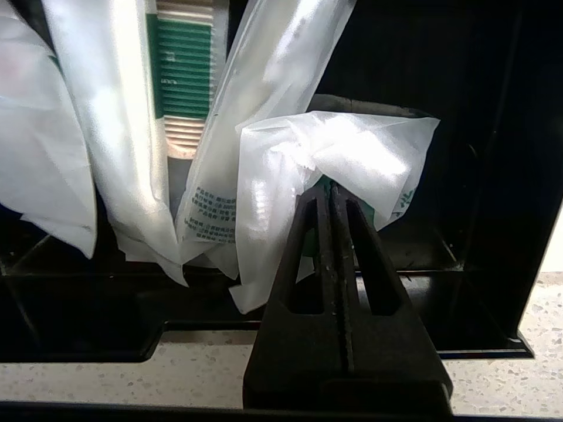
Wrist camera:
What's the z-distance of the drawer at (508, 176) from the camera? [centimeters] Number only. 12.2
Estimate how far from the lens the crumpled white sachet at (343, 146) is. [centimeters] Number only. 11.9
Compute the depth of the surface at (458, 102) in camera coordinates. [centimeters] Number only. 12.6
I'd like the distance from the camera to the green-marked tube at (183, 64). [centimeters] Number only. 11.7
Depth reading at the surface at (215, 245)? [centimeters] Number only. 14.1
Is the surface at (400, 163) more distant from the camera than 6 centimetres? yes
